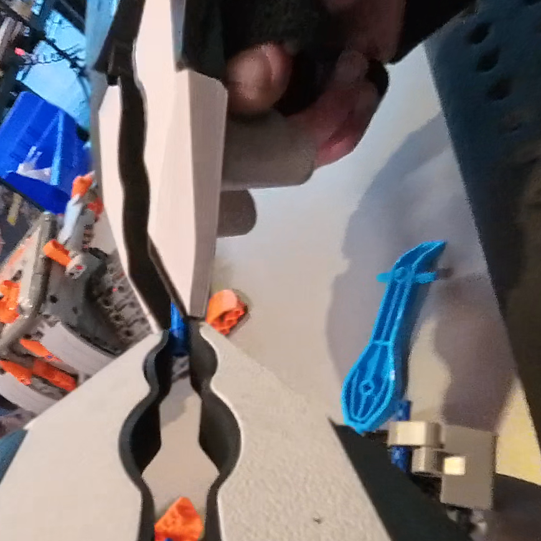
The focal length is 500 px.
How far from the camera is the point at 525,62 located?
0.865 ft

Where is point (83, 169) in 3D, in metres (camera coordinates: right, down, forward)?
(-0.255, -0.127, 0.680)

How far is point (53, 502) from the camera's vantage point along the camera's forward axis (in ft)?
0.22

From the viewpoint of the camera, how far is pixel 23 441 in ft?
0.26

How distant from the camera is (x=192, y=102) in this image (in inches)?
5.85

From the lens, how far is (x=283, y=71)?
16.8cm

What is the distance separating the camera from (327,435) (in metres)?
0.09

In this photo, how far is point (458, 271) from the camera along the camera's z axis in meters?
0.25

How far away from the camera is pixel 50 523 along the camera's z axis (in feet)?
0.21

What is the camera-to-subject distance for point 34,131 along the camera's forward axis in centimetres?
74.2
